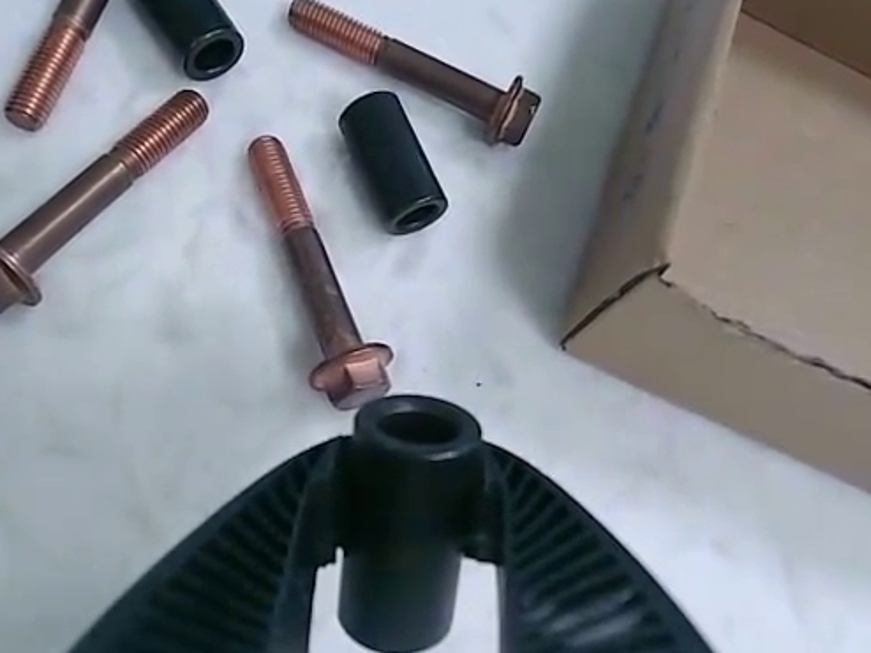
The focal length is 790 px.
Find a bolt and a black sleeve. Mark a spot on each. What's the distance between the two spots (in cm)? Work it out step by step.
Bolt: at (320, 269), depth ~ 19.5 cm
Black sleeve: at (399, 533), depth ~ 12.1 cm
Gap across the image ~ 5.3 cm
Depth gap = 19.5 - 12.1 = 7.4 cm
Total distance = sqrt(gap across the image**2 + depth gap**2) = sqrt(5.3**2 + 7.4**2) = 9.1 cm
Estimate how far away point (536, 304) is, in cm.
21.7
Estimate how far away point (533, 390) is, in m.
0.208
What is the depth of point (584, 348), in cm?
20.8
